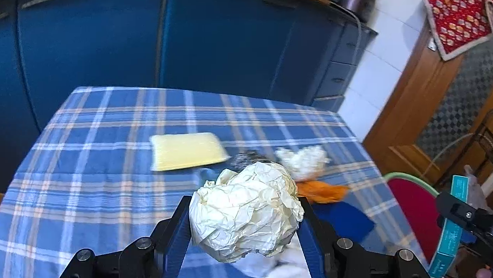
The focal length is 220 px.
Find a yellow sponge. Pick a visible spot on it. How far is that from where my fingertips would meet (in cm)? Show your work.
Where the fingertips would meet: pixel (246, 201), depth ≈ 13.1 cm
Yellow sponge: pixel (189, 150), depth ≈ 24.8 cm
Forward = object depth − fingertip depth = 24.8 − 13.1 = 11.7 cm
Right of the fingertips ≈ -6.7 cm
Down from the fingertips ≈ -2.8 cm
Total distance = √(forward² + right² + down²) = √(11.7² + (-6.7)² + (-2.8)²) = 13.8 cm
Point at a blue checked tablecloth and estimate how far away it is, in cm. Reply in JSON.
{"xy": [87, 171], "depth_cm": 20.6}
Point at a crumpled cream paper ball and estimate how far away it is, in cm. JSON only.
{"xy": [248, 214], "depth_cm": 9.0}
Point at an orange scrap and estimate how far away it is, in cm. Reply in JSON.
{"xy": [322, 191], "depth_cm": 22.5}
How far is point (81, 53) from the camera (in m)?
0.36
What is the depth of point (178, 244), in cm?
8.4
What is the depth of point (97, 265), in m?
0.06
